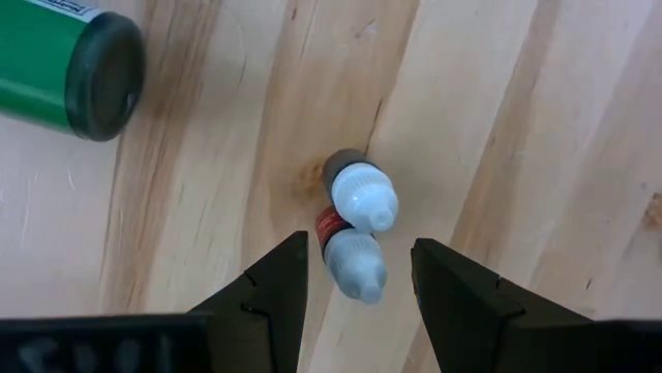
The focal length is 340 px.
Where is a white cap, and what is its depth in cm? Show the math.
Location: (364, 197)
Opposite edges: (337, 210), (392, 188)
Size in the image = √((392 - 337)² + (210 - 188)²) = 59 px
Real size ≈ 1.6 cm
Distance from the camera = focal length · real size / size in the image = 340 · 1.6 / 59 = 9.2 cm
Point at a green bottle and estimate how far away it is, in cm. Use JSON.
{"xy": [72, 50], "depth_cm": 7.6}
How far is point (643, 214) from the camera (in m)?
0.157
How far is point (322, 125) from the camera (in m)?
0.122
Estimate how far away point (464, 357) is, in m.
0.074
